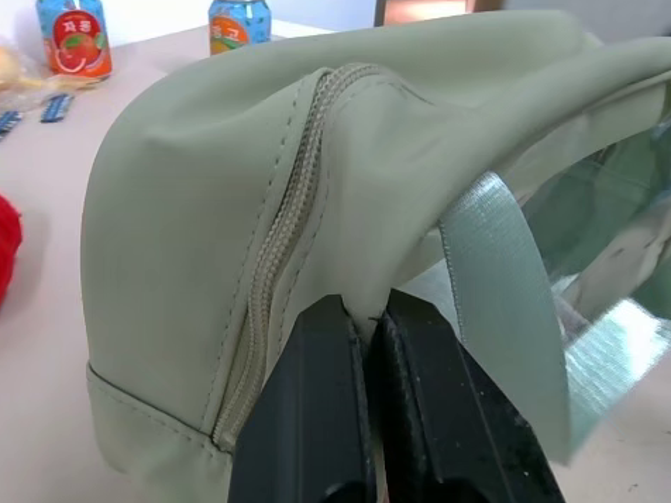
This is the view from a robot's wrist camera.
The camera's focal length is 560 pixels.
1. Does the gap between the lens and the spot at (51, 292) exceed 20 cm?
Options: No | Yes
Yes
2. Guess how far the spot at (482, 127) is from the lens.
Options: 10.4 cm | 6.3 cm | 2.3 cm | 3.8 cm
10.4 cm
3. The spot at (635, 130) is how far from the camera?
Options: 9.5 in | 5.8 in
5.8 in
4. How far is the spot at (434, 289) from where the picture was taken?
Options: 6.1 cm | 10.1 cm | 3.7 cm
10.1 cm
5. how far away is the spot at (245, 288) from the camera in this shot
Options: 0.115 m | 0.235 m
0.115 m
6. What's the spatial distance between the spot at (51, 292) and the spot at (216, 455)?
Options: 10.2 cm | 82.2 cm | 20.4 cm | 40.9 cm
20.4 cm
